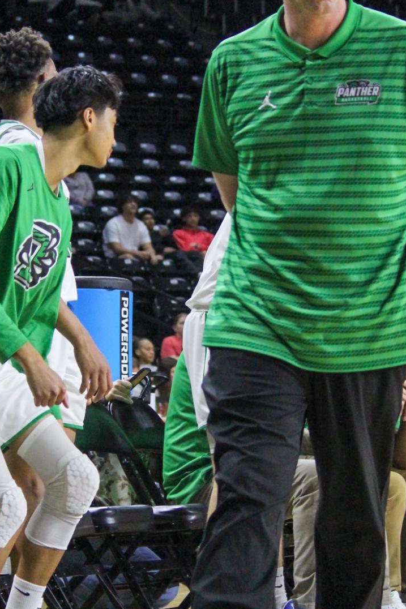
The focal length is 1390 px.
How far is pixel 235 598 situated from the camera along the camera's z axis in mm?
2665

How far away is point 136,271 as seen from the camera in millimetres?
12847

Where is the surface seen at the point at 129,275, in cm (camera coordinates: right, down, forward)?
(-67, -27, 1274)

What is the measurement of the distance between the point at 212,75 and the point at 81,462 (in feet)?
4.13

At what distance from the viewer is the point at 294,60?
2.92 m

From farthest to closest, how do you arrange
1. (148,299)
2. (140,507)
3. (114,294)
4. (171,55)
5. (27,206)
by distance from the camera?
(171,55) → (148,299) → (114,294) → (140,507) → (27,206)

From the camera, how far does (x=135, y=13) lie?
58.0 ft

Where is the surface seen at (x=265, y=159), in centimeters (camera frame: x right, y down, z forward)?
(13, -31, 292)

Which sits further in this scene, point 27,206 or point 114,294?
point 114,294

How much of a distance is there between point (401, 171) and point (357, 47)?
277 mm

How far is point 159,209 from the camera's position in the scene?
14.9 m

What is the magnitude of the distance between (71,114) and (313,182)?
1383mm

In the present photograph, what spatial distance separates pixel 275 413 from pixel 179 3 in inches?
659

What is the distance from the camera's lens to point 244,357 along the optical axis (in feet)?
9.25

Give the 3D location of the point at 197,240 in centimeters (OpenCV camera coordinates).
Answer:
(-5, -65, 1404)

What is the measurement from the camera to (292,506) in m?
5.25

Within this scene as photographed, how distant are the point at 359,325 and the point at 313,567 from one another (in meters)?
2.25

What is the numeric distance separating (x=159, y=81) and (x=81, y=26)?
1.11 meters

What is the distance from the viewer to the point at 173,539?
16.9ft

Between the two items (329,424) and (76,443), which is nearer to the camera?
(329,424)

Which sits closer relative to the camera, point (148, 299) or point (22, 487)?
point (22, 487)

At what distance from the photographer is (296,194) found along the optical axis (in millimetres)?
2865

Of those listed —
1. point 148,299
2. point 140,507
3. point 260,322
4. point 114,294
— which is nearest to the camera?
point 260,322
